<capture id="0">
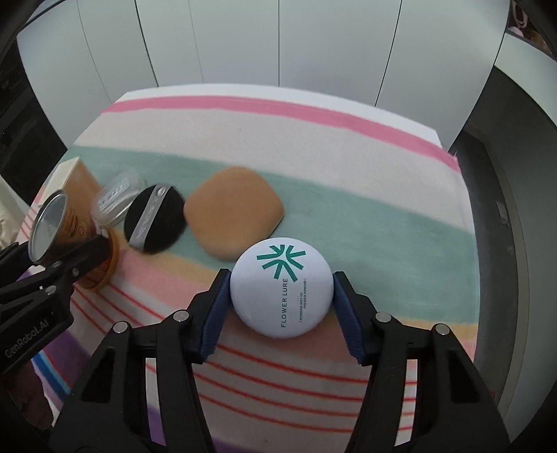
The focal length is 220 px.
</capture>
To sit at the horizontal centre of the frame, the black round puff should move right.
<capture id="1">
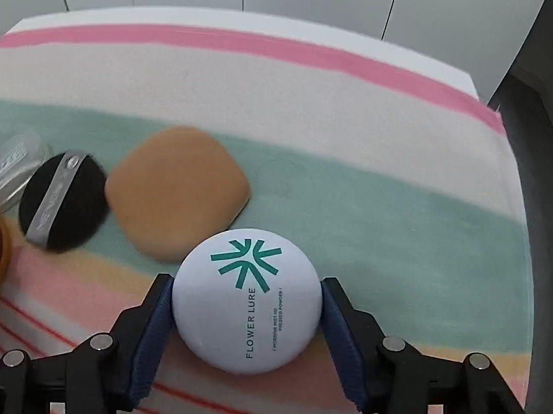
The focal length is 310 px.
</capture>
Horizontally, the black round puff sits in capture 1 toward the left.
